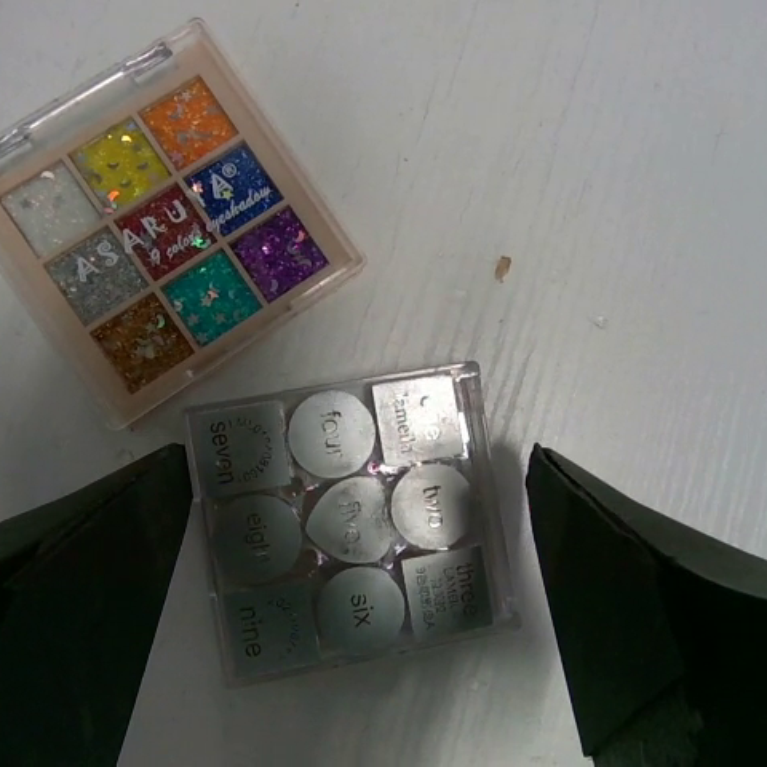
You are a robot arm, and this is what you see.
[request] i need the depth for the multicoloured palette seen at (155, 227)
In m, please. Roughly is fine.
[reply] 0.15
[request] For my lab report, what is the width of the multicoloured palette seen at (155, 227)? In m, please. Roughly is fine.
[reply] 0.07
